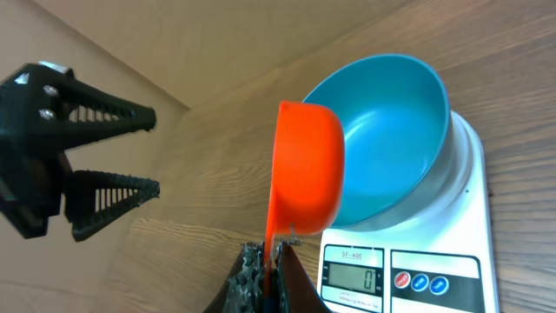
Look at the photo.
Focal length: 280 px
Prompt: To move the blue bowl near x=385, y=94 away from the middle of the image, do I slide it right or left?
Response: Right.

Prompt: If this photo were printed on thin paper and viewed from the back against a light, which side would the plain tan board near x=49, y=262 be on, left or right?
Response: Right.

